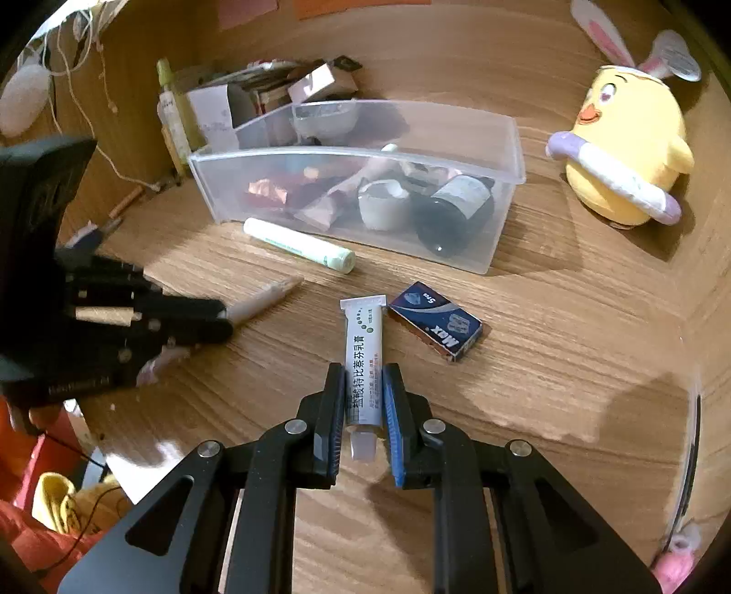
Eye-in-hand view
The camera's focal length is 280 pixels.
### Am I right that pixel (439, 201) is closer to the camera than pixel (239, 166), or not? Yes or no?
yes

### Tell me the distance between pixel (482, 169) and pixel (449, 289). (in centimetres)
7.6 centimetres

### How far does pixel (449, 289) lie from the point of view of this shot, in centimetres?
16.9 centimetres

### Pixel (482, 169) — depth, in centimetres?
12.0 centimetres

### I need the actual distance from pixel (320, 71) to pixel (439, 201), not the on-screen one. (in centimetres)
29.3 centimetres

